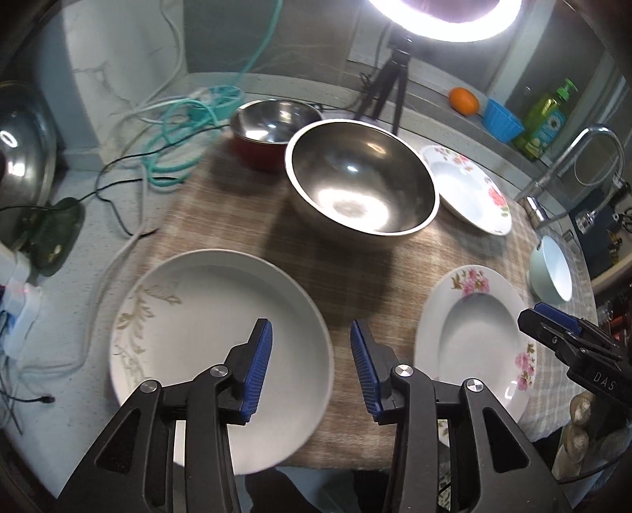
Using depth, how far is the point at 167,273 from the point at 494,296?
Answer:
roughly 0.339 m
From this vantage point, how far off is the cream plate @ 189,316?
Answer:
roughly 0.187 m
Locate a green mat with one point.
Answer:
not in this picture
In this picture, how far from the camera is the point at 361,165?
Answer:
roughly 0.237 m
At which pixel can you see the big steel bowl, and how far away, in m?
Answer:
359,186, 0.235 m
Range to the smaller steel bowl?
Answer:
roughly 0.272 m
